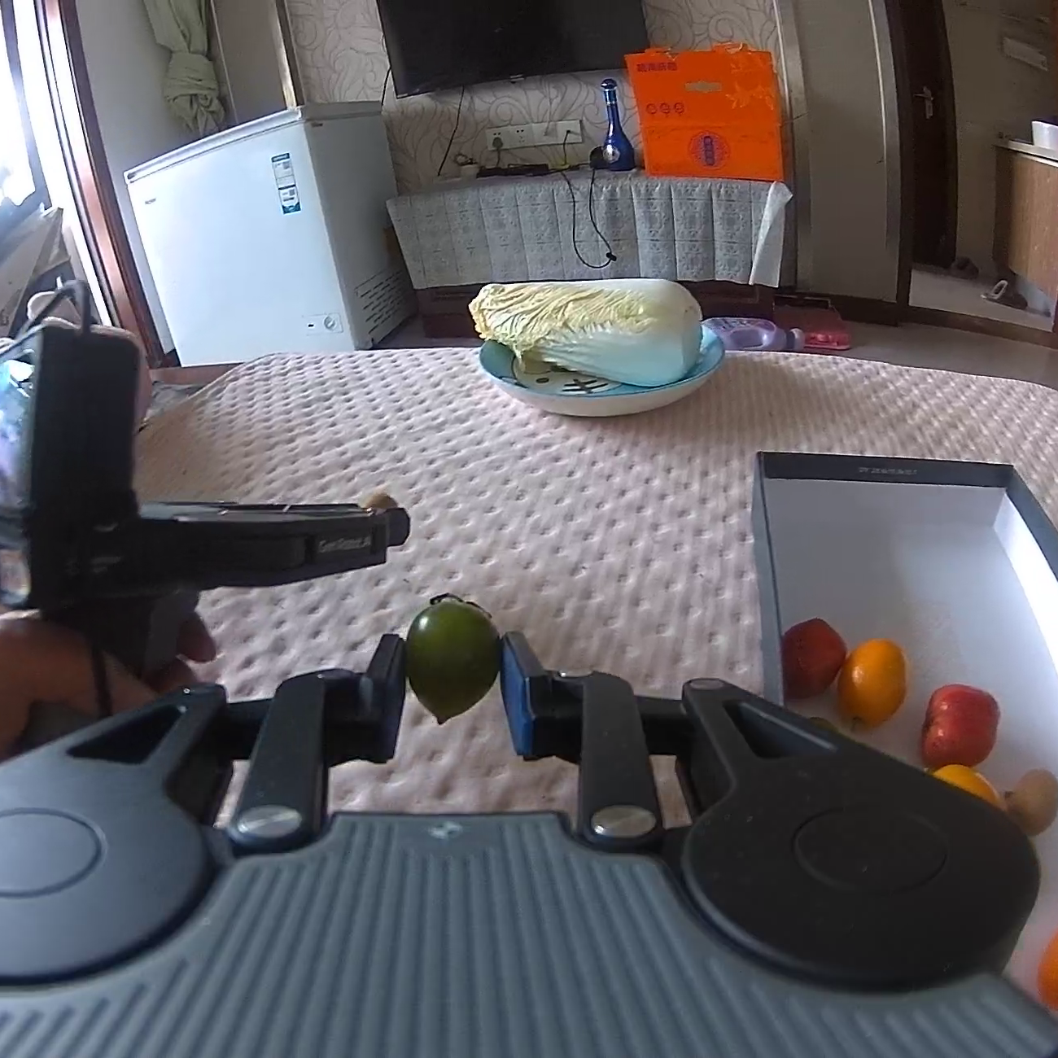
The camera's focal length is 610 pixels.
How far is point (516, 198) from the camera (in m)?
1.629
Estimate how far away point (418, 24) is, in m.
1.642
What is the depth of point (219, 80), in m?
2.004
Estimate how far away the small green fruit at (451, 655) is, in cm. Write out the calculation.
True span ≈ 2.5 cm
Opposite edges: (415, 616), (487, 694)
Apparent span = √((487 − 415)² + (694 − 616)²) = 106 px
Distance = focal length × true span / apparent span = 610 × 2.5 / 106 = 14.4 cm
